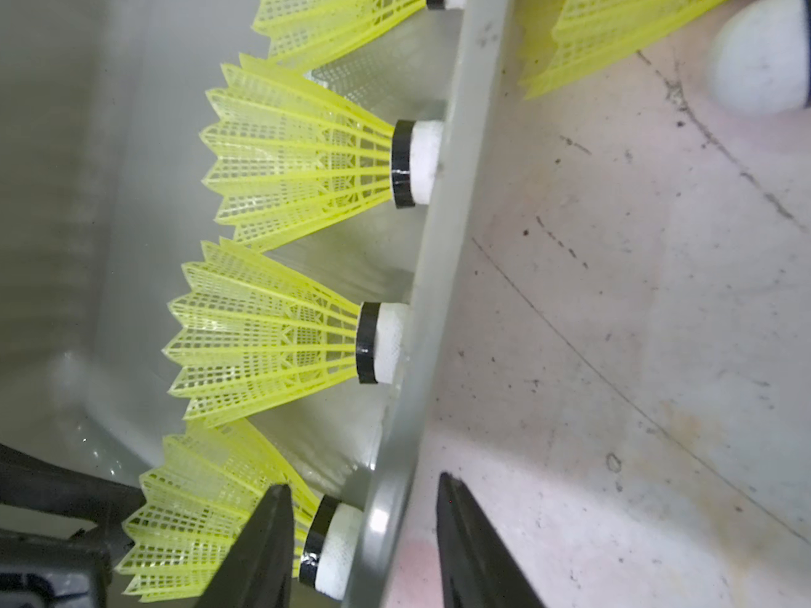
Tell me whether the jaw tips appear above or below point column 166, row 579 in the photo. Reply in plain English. In the photo, the jaw tips are above point column 166, row 579.
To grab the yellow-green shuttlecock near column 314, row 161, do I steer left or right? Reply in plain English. Pretty sure it's left.
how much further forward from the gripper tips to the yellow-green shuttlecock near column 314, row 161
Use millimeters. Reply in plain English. 65 mm forward.
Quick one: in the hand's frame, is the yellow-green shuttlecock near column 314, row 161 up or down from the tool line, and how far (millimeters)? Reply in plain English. Nudge it 59 mm up.
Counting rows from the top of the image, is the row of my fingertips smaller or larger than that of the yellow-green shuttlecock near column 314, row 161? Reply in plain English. The row number is larger for the fingertips.
